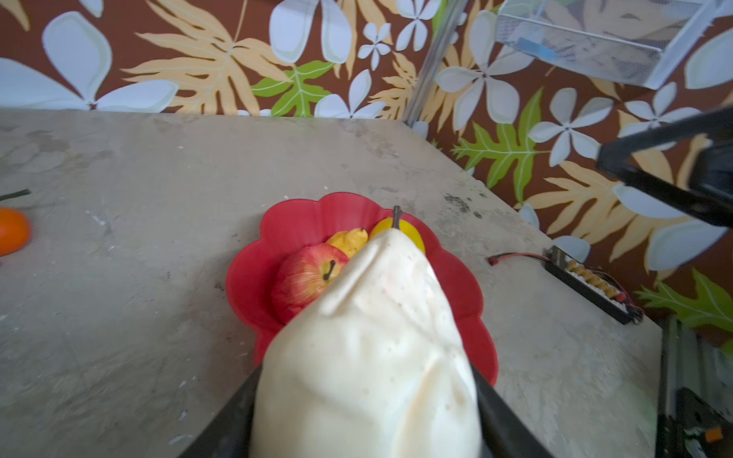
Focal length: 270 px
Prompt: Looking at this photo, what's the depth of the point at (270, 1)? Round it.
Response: 45 centimeters

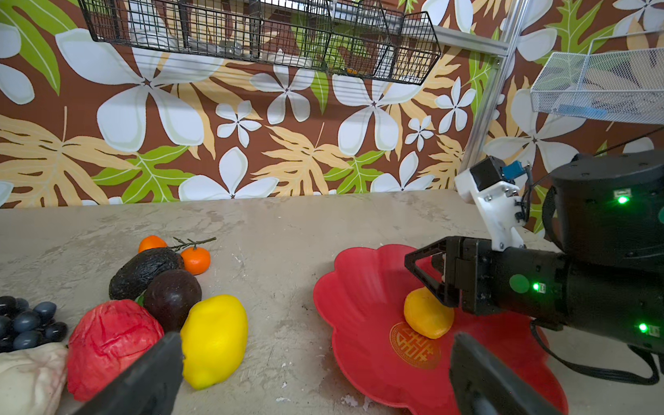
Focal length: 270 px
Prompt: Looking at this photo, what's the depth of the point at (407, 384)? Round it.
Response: 29 centimeters

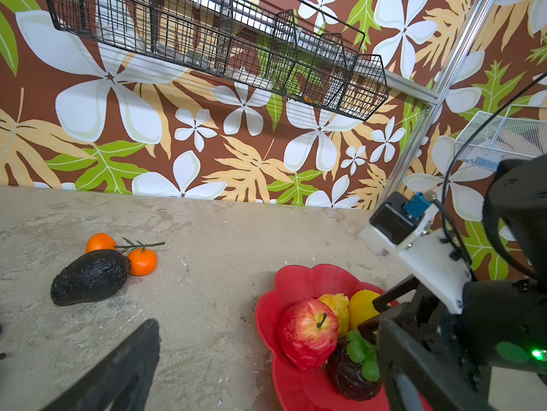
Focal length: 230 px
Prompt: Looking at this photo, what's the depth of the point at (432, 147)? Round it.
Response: 77 centimeters

